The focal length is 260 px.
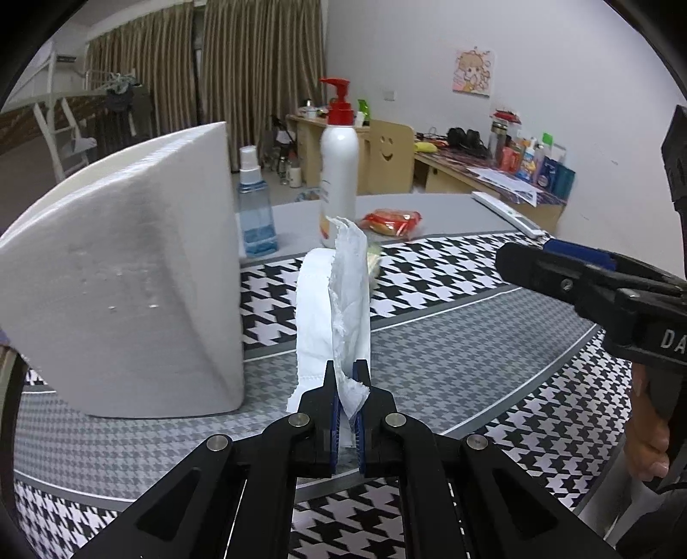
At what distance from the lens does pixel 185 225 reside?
0.302 ft

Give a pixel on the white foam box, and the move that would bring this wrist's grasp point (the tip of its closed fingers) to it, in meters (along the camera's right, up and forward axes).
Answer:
[129, 267], offset (-0.078, 0.046, -0.059)

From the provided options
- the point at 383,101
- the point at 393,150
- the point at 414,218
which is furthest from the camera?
the point at 383,101

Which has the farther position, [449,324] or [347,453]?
[449,324]

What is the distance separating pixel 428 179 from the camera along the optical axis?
3.034 ft

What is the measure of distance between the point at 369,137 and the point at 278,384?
51.71 inches

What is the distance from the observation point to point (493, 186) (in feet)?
2.133

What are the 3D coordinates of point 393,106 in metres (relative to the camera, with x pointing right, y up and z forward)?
(0.390, 1.577, 1.721)

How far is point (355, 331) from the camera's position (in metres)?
0.124

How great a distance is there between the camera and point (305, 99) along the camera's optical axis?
2.796 meters

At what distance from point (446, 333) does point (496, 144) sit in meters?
1.181

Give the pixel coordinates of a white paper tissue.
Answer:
(339, 301)

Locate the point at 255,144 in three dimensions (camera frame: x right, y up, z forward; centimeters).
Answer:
(-122.0, 208.7, 297.5)

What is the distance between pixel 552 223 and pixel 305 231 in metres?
1.100

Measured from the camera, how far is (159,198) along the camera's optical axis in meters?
0.068

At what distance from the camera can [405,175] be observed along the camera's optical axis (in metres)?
0.995

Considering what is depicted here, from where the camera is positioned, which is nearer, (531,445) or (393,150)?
(531,445)

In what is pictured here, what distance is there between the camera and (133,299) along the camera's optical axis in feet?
0.265

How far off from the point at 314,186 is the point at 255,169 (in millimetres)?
2514
